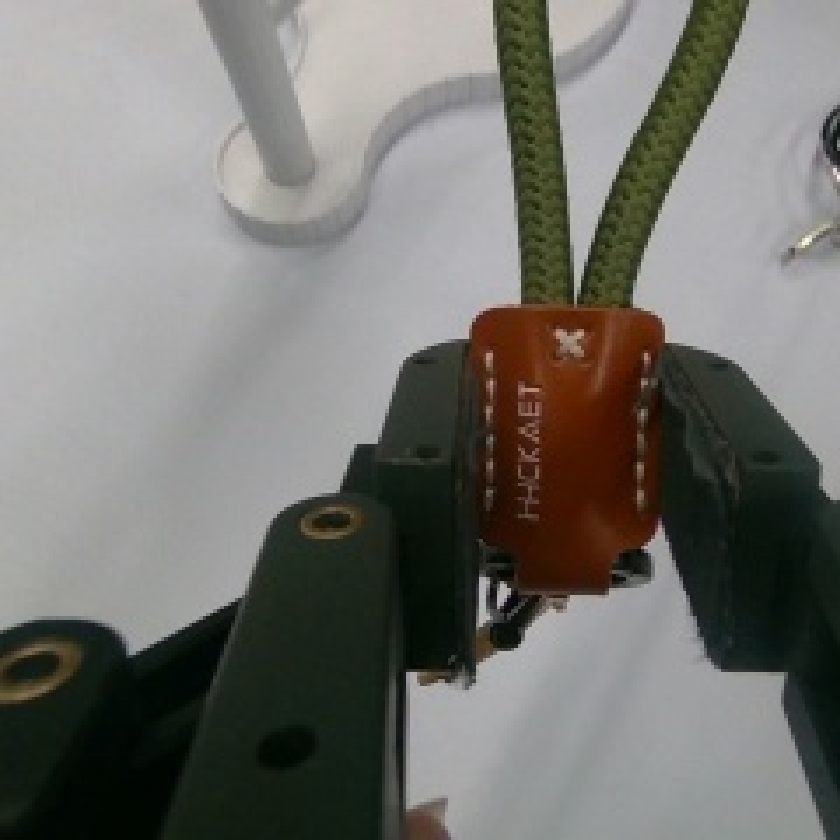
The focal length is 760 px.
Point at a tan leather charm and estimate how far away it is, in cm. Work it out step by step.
Position in the image: (561, 362)
Edges: (567, 309), (567, 593)
Size in pixels = 593 − 309 = 284 px
Actual size ≈ 3.7 cm
Distance from the camera = focal length × actual size / size in pixels = 760 × 3.7 / 284 = 9.9 cm
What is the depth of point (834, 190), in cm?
32.8
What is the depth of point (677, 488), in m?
0.094
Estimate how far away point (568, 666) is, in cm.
25.7
